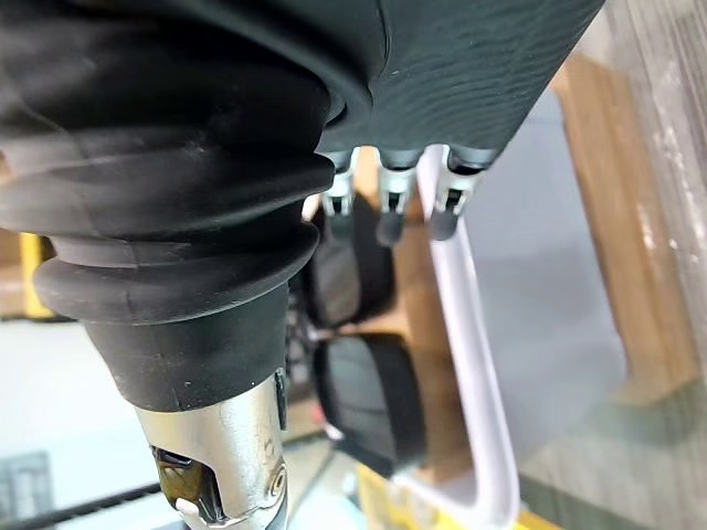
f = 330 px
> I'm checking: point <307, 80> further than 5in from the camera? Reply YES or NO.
NO.
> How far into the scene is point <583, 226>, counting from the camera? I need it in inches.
Around 19.0in.
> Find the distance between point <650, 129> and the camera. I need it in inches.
Around 19.8in.
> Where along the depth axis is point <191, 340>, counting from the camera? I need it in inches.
Around 2.4in.
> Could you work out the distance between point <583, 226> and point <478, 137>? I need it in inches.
Around 19.3in.
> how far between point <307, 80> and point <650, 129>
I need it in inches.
Around 26.8in.
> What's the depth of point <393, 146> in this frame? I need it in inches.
Around 3.9in.
